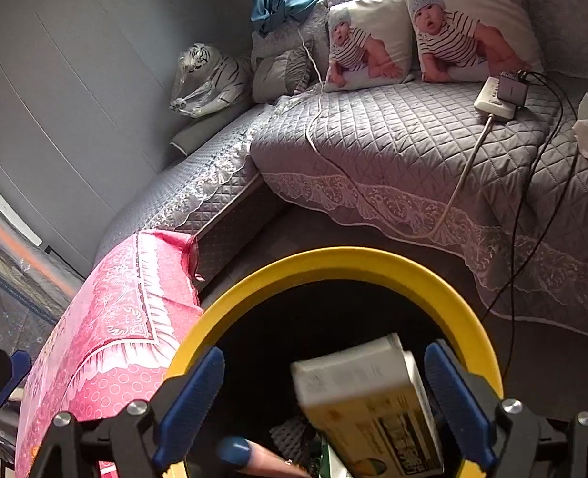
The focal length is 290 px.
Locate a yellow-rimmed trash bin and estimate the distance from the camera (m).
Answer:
[333,260], 0.242 m

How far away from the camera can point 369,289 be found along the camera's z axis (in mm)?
226

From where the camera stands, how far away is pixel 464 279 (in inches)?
21.80

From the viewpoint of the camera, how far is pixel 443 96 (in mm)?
591

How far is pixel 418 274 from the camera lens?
0.187m

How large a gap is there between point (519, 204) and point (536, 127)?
16.9 centimetres

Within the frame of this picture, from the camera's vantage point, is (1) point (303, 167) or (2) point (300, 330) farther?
(1) point (303, 167)

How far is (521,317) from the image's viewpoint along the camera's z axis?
41.6cm

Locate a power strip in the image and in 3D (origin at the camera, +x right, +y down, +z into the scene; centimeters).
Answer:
(495, 98), at (37.7, -29.0, 42.3)

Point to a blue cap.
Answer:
[238,451]

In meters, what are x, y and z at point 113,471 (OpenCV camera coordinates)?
(-0.180, 0.205, 0.168)

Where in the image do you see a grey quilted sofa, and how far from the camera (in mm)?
[419,135], 494 mm

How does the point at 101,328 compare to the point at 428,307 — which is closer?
the point at 428,307

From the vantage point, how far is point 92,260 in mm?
1749

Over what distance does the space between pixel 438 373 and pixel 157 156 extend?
211.6 centimetres

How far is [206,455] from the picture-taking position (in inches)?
8.07

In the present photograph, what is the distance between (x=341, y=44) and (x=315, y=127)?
0.454 m

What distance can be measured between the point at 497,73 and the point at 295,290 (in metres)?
0.738

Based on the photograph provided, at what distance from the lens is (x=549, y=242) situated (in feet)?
1.042

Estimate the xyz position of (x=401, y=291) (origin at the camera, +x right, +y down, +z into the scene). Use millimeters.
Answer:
(77, 37, 198)

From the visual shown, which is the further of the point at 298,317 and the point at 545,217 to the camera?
the point at 545,217
